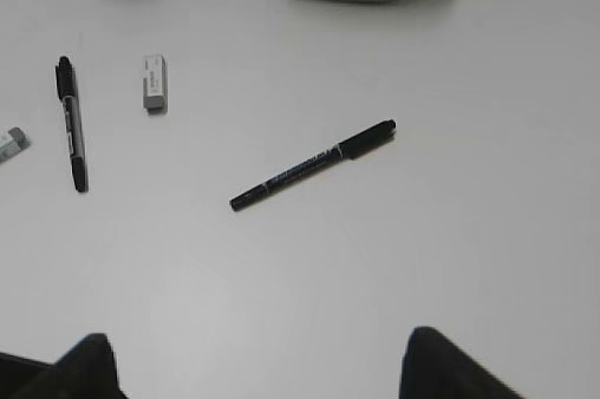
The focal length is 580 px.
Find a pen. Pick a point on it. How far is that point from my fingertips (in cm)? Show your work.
Where the fingertips would meet: pixel (260, 377), depth ≈ 12.1 cm
Pen: pixel (312, 165), depth ≈ 41.8 cm
Ahead = object depth − fingertip depth = 41.8 − 12.1 = 29.7 cm
Right of the fingertips ≈ 3.4 cm
Down from the fingertips ≈ -9.0 cm
Straight-line distance = √(ahead² + right² + down²) = √(29.7² + 3.4² + (-9.0)²) = 31.2 cm
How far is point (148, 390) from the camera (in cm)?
35.1
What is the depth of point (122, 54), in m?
0.497
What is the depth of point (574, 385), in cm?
33.6
